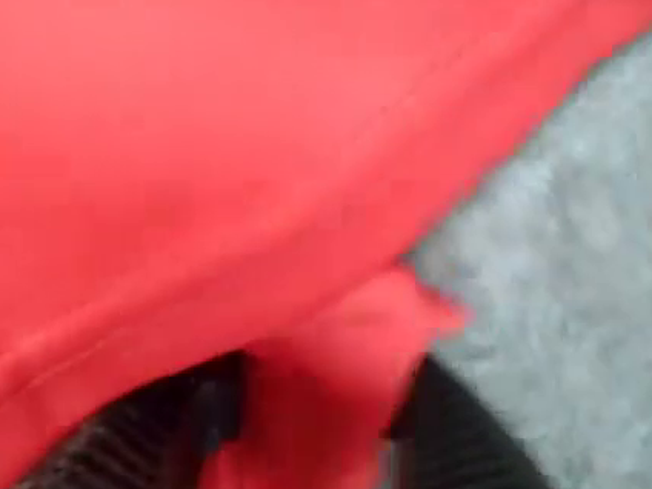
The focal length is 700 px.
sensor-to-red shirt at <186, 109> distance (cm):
10
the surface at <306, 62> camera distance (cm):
10
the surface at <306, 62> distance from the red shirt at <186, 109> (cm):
2
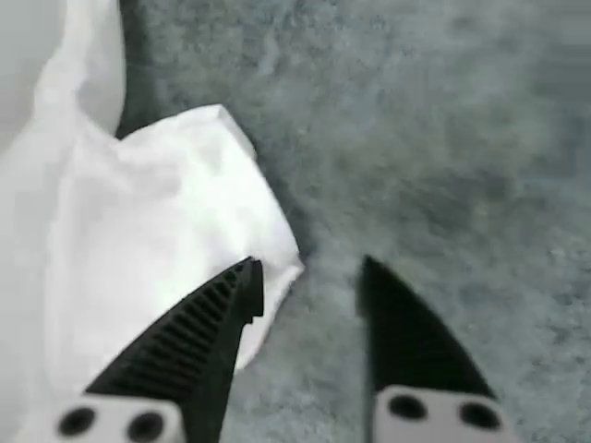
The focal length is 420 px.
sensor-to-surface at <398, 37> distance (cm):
11
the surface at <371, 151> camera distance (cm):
13
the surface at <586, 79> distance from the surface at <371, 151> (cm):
6
